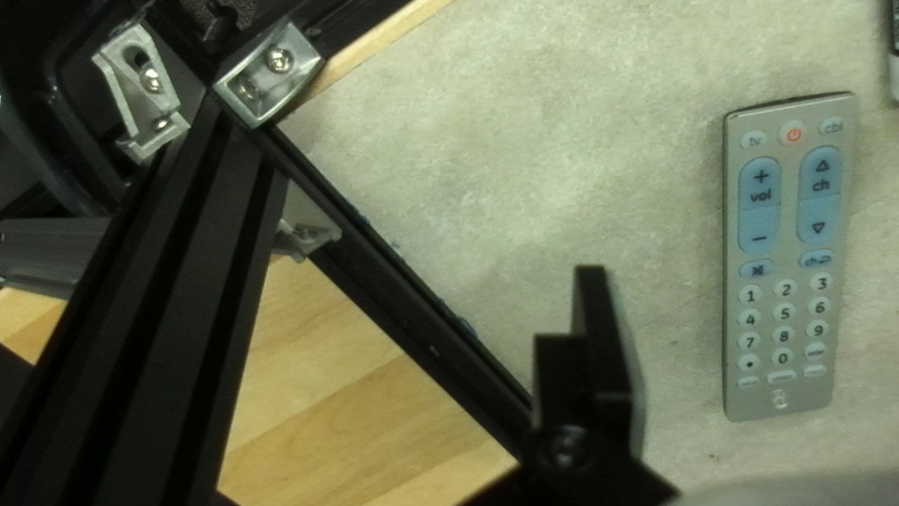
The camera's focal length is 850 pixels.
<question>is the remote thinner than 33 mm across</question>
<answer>Nope.</answer>
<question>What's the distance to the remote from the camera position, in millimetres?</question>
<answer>308 mm.</answer>
